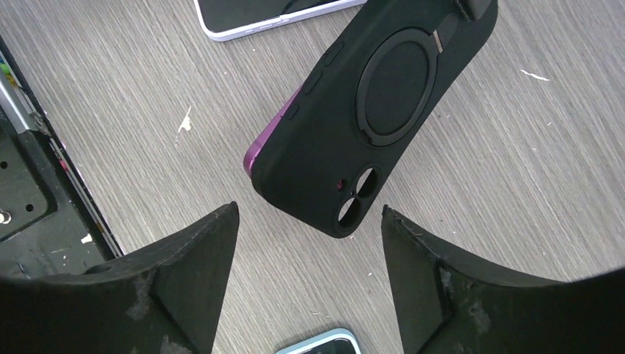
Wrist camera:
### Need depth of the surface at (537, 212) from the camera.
about 26 cm

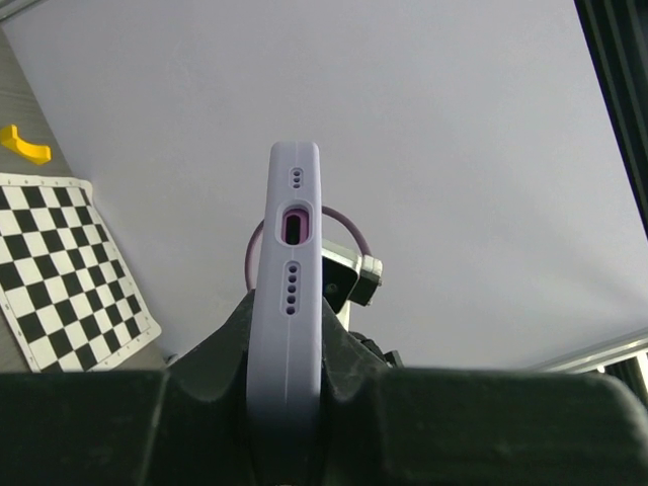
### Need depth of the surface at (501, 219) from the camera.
about 83 cm

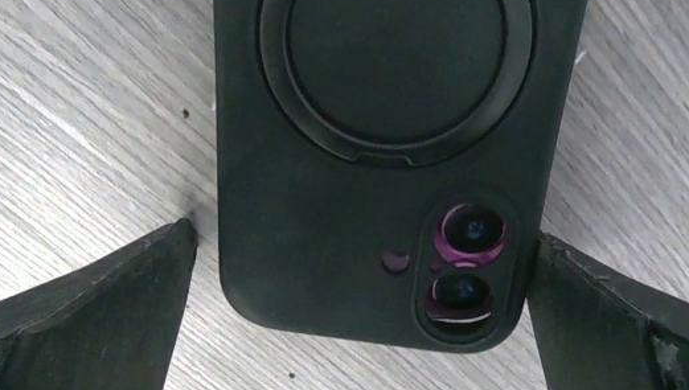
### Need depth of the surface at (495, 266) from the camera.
about 13 cm

